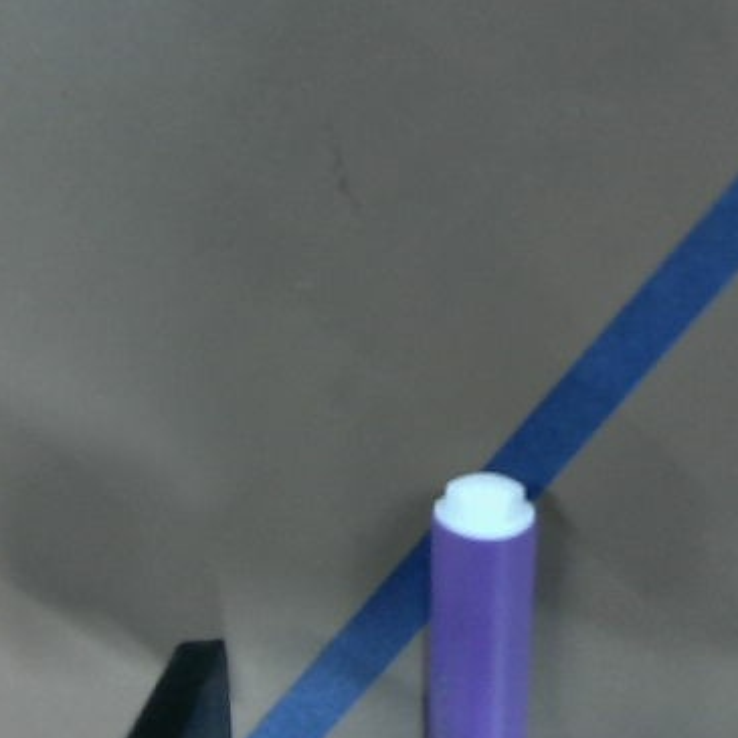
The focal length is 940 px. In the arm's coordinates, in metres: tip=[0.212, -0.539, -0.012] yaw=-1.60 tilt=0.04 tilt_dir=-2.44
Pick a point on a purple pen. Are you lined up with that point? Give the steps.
Purple pen: pixel (486, 643)
Going straight down, the gripper lands at: (508, 657)
Offset right in the image ≈ -0.005 m
Offset up in the image ≈ 0.011 m
Image right, in the arm's axes = (cos(yaw), sin(yaw)) = (cos(-1.60), sin(-1.60)) = (-0.029, -1.000)
Image up, in the arm's axes = (-sin(yaw), cos(yaw)) = (1.000, -0.029)
Move = offset right × image right + offset up × image up = -0.005 × (-0.029, -1.000) + 0.011 × (1.000, -0.029) = (0.011, 0.005) m
New position = tip + move = (0.212, -0.539) + (0.011, 0.005) = (0.223, -0.534) m
Length of the move = √(0.011² + 0.005²) = 0.012 m
Lined up (within 0.02 m)? 0.012 < 0.02, so yes
